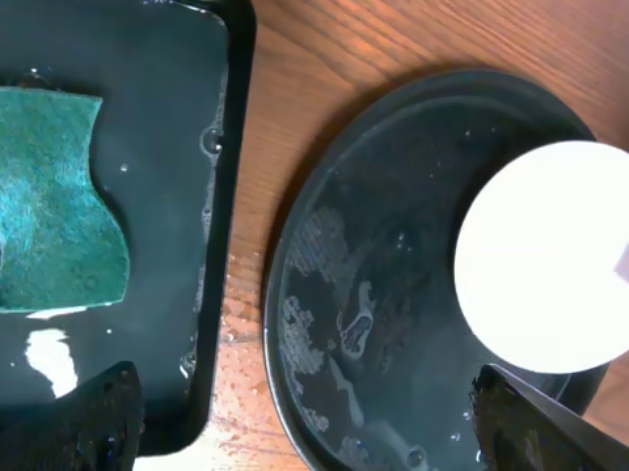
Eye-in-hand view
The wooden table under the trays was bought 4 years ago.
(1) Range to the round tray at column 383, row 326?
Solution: 32.9 centimeters.
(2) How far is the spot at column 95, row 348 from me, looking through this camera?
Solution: 25.3 centimeters.
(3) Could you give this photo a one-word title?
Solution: Trays
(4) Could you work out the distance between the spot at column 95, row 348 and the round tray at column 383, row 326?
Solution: 20.1 centimeters.
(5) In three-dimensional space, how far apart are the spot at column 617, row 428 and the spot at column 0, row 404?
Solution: 57.3 centimeters.
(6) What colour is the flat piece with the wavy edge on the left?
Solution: It is a teal green.
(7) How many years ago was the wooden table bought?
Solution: 4 years ago
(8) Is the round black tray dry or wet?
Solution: It is wet, with droplets and patches of liquid on its surface.
